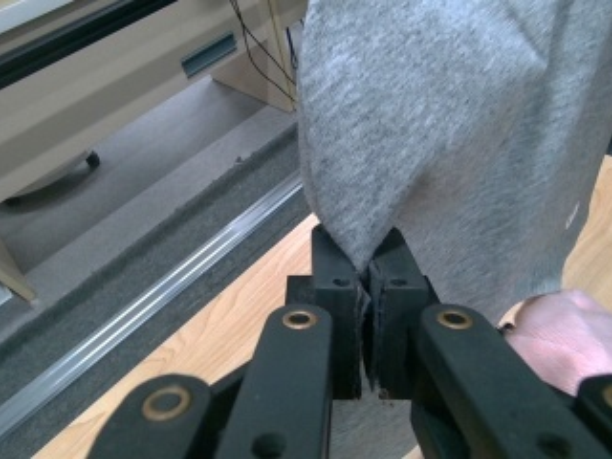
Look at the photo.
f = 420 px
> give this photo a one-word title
gripped
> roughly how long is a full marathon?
about 42 km (26.2 miles)
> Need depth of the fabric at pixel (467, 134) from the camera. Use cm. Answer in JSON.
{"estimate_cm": 9.1}
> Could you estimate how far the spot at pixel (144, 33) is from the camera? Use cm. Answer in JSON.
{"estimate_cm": 117.8}
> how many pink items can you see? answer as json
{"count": 1}
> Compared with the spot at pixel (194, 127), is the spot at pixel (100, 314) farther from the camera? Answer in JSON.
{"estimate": false}
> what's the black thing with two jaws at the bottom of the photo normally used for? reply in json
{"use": "gripping and picking up objects"}
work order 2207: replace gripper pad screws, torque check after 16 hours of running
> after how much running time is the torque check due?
16 hours
